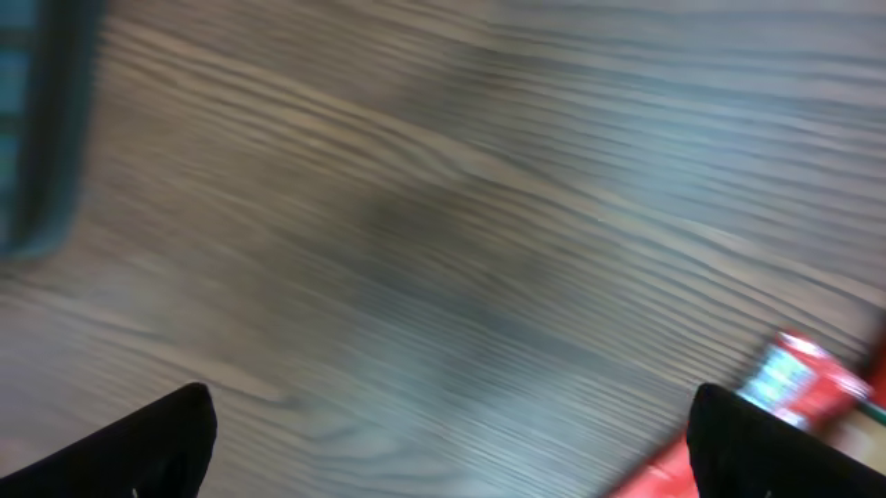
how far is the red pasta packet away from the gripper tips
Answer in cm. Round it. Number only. 19
